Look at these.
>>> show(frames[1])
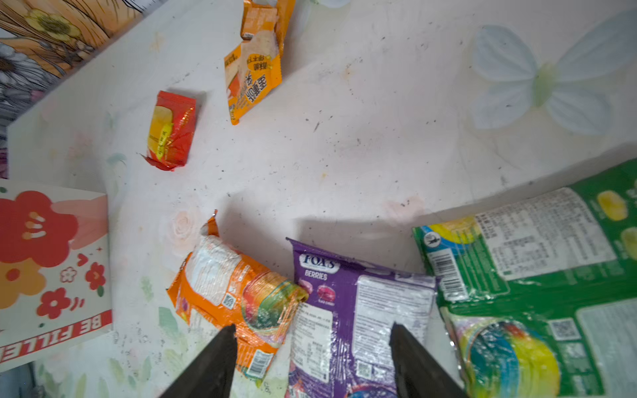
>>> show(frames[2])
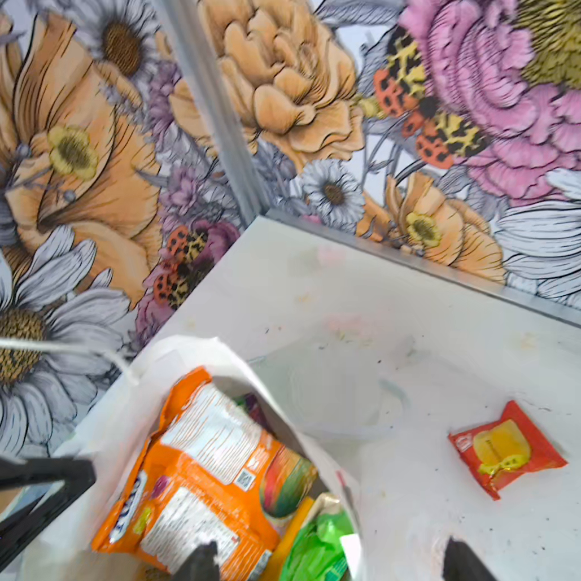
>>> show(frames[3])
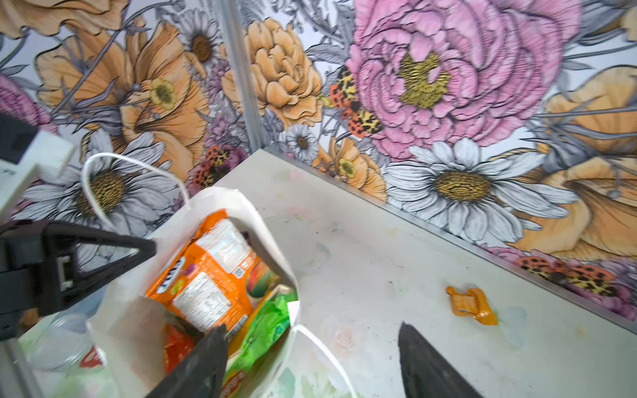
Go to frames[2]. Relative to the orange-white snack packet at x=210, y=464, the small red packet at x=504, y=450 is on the right in the image.
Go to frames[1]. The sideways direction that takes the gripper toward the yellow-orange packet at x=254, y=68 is left.
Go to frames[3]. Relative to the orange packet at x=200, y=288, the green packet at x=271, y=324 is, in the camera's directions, 9.3 centimeters right, 4.1 centimeters down and 0.7 centimeters back.
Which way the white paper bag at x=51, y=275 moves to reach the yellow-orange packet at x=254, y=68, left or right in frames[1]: right.
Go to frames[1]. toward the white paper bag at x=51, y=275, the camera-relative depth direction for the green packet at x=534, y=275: farther
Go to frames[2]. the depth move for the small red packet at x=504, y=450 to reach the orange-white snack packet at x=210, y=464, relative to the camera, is closer
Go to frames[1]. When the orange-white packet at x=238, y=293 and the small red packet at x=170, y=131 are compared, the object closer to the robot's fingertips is the orange-white packet.
